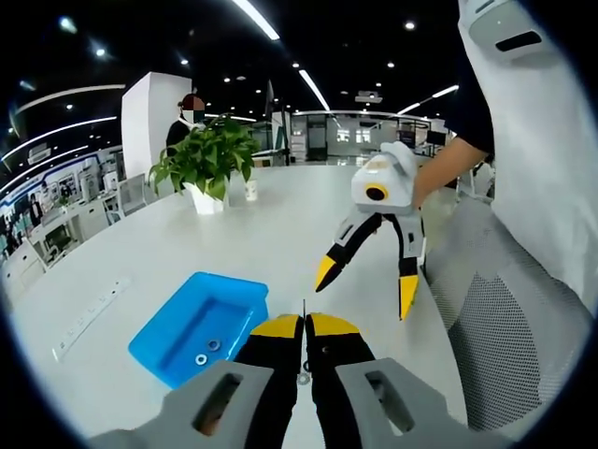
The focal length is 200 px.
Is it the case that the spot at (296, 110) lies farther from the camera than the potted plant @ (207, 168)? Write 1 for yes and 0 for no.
1
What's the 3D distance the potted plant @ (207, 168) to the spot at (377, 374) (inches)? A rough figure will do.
25
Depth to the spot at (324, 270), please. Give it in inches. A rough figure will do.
10
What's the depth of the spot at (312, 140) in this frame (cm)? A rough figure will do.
530
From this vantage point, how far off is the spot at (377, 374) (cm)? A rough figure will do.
5
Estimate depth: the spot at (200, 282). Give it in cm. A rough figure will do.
26
